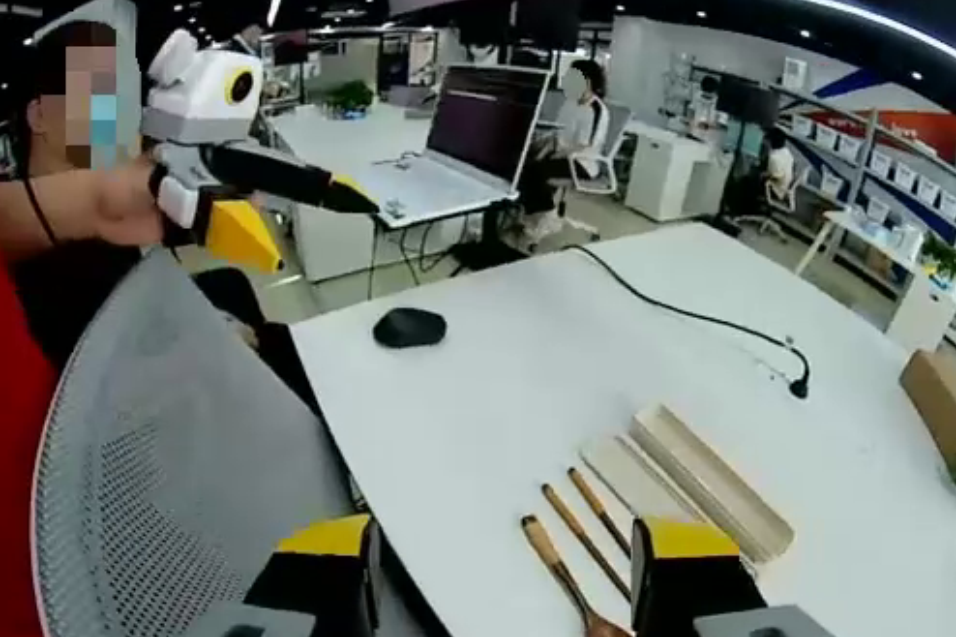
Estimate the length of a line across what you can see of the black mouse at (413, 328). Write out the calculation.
True span ≈ 9.9 cm
Edge pixels: (374, 328), (446, 328)
Span in the image = 446 − 374 = 72 px
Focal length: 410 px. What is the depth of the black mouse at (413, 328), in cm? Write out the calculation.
Depth = focal length × true span ÷ span in the image = 410 × 9.9 ÷ 72 = 56.4 cm
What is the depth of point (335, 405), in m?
0.451
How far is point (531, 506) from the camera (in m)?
0.372
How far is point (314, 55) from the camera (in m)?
3.806
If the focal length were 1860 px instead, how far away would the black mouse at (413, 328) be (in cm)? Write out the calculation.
Depth = focal length × true span ÷ span in the image = 1860 × 9.9 ÷ 72 = 255.8 cm
